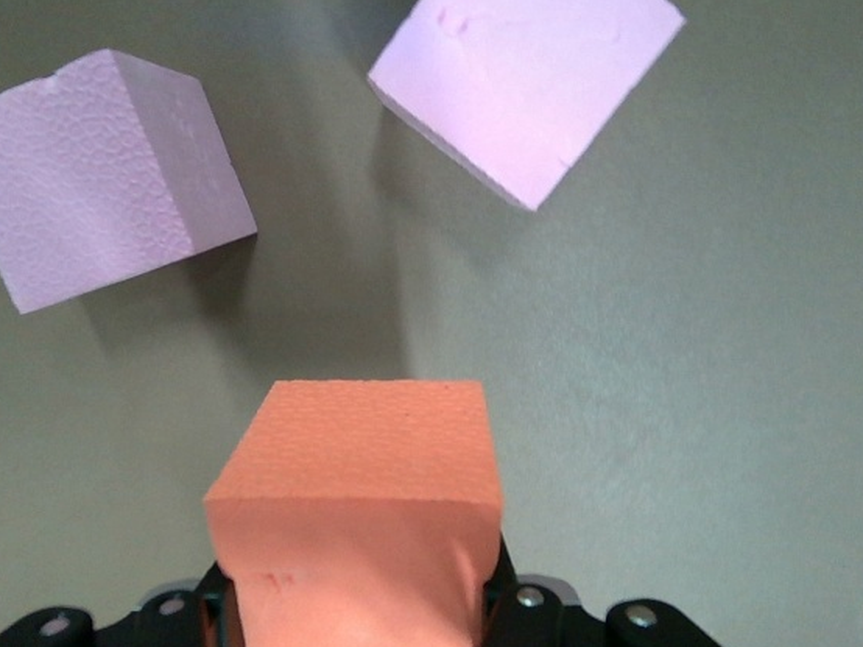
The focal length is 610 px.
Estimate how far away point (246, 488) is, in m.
0.120
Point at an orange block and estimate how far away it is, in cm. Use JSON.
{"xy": [355, 501], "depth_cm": 11.8}
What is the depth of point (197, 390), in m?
0.251
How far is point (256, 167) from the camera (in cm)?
22.8
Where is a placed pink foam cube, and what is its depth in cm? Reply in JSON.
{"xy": [92, 173], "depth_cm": 17.1}
